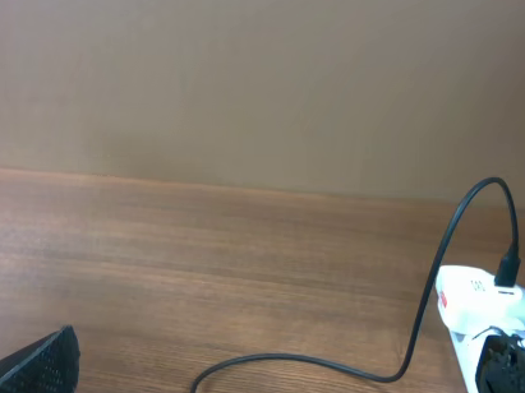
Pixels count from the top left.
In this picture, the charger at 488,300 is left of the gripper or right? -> Right
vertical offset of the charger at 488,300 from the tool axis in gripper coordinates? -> Down: 5.4 in
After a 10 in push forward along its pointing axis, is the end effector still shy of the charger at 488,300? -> No
